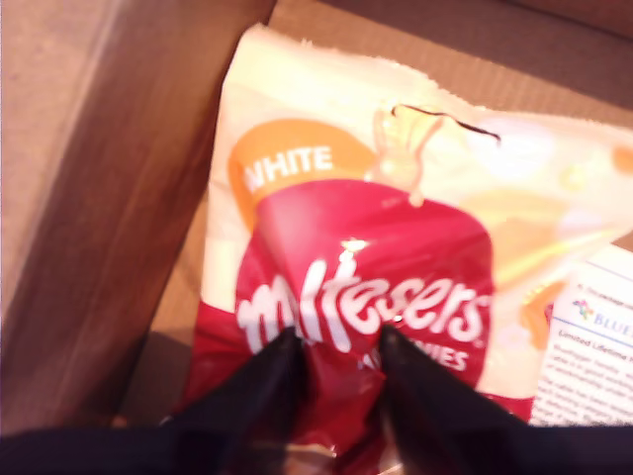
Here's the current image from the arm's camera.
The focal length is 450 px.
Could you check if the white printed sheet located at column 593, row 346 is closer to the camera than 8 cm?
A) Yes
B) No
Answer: B
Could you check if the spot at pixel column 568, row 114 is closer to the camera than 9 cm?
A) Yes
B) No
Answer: B
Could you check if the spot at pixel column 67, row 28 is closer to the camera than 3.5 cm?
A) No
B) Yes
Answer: A
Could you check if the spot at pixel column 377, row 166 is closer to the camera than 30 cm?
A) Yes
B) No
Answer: A
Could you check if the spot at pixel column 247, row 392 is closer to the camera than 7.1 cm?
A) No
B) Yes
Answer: A
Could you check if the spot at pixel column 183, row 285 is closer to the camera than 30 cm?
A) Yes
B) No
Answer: A
